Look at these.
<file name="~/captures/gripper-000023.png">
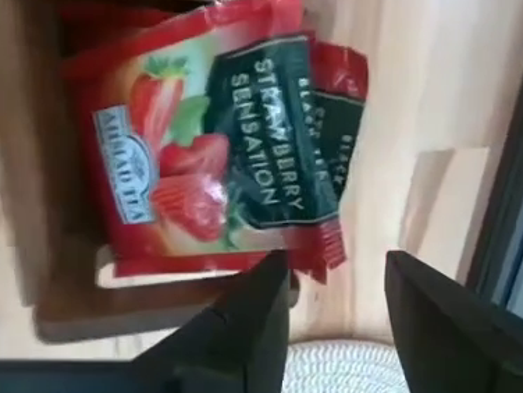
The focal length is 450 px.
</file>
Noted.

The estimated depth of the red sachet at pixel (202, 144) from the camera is 4.2 inches.
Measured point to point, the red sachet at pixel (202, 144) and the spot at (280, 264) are 1.3 inches apart.
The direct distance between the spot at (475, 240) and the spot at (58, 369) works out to 9.5 inches.
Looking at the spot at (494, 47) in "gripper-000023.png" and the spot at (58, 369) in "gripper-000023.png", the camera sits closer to the spot at (58, 369) in "gripper-000023.png".
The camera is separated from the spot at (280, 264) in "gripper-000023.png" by 3.8 inches.
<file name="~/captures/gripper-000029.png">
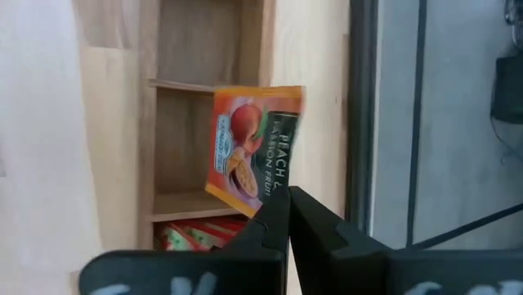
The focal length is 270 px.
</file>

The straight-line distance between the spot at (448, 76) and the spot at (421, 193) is 30.6 inches.
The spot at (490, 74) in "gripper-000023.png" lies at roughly 7.6 inches from the camera.
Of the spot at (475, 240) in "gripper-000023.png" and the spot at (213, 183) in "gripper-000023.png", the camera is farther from the spot at (475, 240) in "gripper-000023.png".
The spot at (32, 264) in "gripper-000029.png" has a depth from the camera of 6.6 inches.
